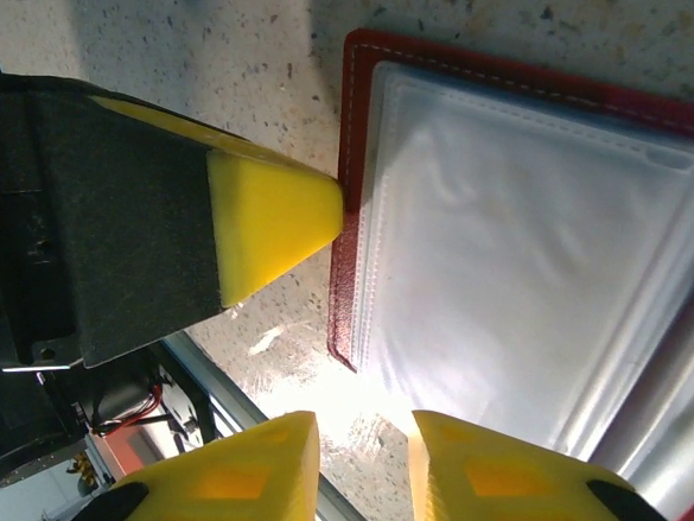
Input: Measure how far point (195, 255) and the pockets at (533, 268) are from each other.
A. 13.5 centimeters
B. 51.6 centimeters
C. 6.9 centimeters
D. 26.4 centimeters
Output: C
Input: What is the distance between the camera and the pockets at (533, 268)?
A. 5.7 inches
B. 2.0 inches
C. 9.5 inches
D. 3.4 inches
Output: D
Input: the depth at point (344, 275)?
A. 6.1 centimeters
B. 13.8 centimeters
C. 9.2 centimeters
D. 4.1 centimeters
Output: B
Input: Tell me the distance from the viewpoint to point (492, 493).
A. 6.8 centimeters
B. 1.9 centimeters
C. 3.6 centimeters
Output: A
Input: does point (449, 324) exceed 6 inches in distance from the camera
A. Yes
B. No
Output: B
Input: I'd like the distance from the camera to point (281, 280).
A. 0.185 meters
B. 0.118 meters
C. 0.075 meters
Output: A
